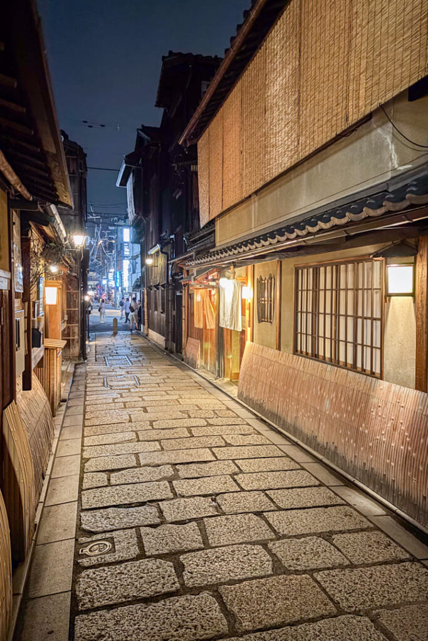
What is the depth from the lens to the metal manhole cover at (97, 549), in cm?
496.9
